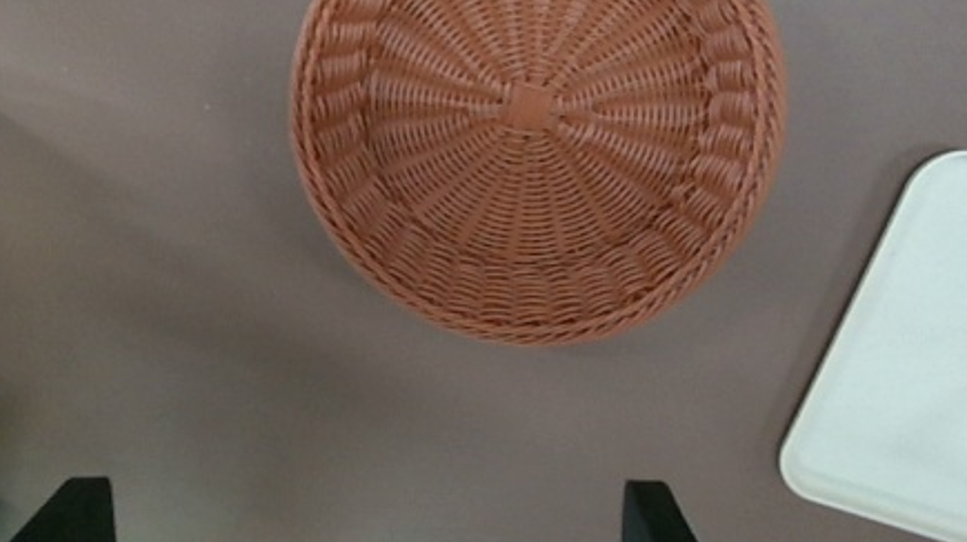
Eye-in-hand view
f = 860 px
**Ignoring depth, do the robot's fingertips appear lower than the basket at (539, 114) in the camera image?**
Yes.

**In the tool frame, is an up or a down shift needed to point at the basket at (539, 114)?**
Up.

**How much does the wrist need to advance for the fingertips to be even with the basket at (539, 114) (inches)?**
15.9 inches.

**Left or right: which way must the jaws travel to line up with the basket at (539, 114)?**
Right.

